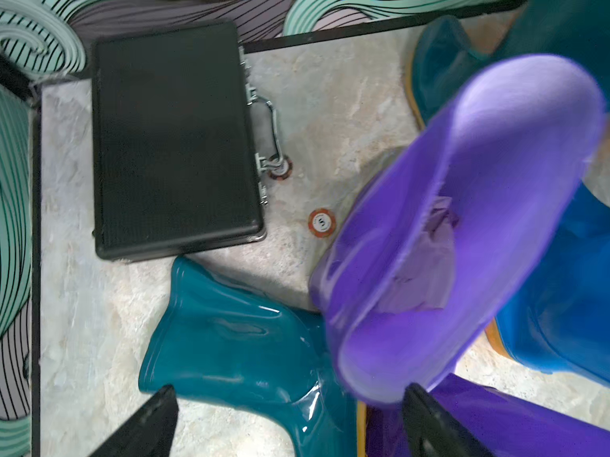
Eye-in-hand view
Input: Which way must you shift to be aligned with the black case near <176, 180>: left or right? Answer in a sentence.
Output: In the photo, the black case near <176, 180> is found to the left of the gripper.
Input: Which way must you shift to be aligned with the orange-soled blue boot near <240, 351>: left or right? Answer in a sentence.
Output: In the photo, the orange-soled blue boot near <240, 351> is found to the left of the gripper.
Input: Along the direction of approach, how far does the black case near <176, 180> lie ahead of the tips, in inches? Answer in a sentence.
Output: Moving straight along its axis, the tool tip reaches the level of the black case near <176, 180> after 10 in.
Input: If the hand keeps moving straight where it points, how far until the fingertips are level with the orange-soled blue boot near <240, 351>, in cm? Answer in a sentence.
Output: The forward offset of the orange-soled blue boot near <240, 351> from the gripper's fingertips along the tool axis is 17 cm.
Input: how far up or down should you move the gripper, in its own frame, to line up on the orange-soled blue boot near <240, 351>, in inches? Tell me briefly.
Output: Move 7 in down.
